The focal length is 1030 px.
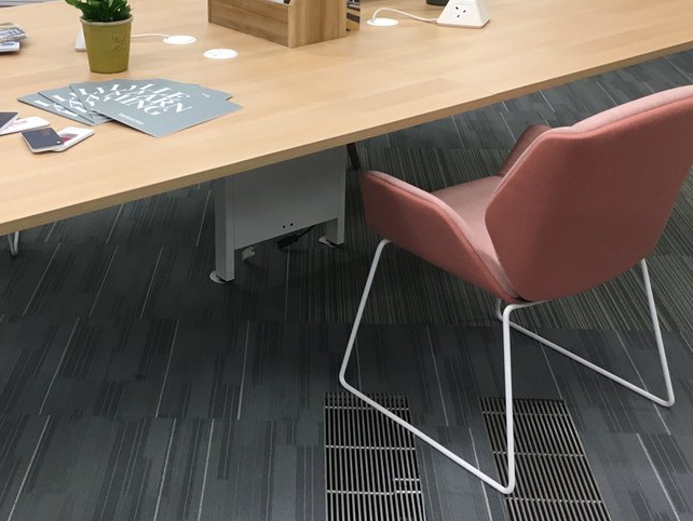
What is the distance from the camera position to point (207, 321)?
9.93 feet

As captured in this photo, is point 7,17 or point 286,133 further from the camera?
point 7,17

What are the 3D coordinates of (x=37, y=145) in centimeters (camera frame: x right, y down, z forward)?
(-63, -23, 204)

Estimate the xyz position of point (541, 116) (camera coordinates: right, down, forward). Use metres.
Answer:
(0.89, -0.66, 4.82)

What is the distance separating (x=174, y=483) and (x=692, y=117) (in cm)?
136

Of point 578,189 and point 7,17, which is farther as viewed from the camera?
point 7,17

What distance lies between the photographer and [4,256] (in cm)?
333

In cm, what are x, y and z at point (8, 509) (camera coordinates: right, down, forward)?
(-74, 54, 224)

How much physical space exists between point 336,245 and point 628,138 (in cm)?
159

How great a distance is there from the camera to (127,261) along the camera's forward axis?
3357mm

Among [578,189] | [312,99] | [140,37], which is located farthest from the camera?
[140,37]

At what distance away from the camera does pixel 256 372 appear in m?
2.79

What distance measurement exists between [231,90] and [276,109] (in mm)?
181

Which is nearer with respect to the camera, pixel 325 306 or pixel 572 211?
pixel 572 211

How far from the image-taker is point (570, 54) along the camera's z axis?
2.84m

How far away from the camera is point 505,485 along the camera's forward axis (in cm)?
242

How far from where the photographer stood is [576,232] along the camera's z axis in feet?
7.06

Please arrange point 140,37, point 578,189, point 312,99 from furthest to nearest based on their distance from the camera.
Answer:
point 140,37, point 312,99, point 578,189

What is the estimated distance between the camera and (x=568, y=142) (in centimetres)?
195

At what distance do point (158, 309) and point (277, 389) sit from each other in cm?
56

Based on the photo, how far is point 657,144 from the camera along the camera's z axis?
2.10m

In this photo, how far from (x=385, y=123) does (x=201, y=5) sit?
125 centimetres

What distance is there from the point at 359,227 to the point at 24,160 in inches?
71.3
